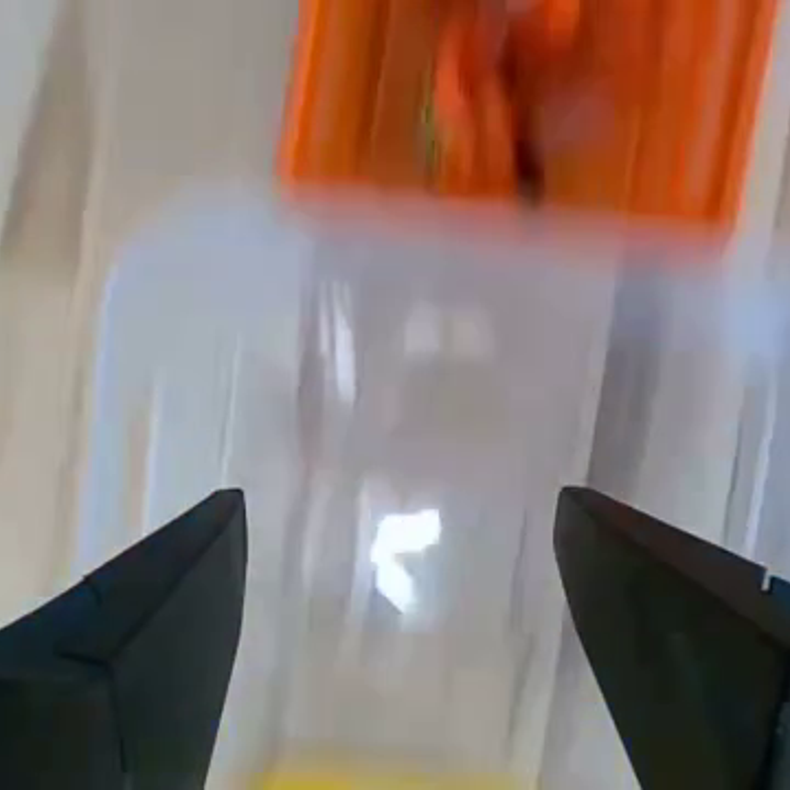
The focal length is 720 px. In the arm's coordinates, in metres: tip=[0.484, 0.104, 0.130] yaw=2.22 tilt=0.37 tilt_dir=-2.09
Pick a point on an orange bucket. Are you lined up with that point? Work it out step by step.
Orange bucket: at (532, 99)
Where the gripper would land: (441, 446)
Error right in the picture ≈ 0.026 m
Error up in the picture ≈ 0.102 m
Picture right, in the arm's axes = (cos(yaw), sin(yaw)) = (cos(2.22), sin(2.22)) = (-0.605, 0.797)
Picture up, in the arm's axes = (-sin(yaw), cos(yaw)) = (-0.797, -0.605)
Move = error right × picture right + error up × picture up = 0.026 × (-0.605, 0.797) + 0.102 × (-0.797, -0.605) = (-0.097, -0.041) m
Target = tip + move = (0.484, 0.104) + (-0.097, -0.041) = (0.387, 0.063) m
Distance to move = √((-0.097)² + (-0.041)²) = 0.105 m
Lined up (within 0.02 m)? 0.105 ≥ 0.02, so no
